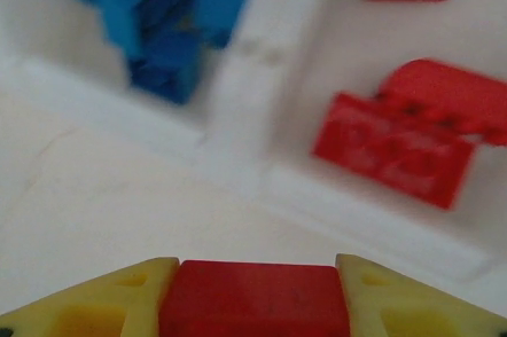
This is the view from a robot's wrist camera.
- Determine the distance from the red block located at [385, 145] to the chunky red lego located at [248, 330]. Answer in centimeters. Just the number.
= 13.9
- Looking at the picture, what's the actual width of the red block located at [385, 145] (centimeters)? Just the number.
= 3.1
- How far is the red block located at [385, 145] from me, looking through this camera (centimeters)? Just the number.
= 19.3
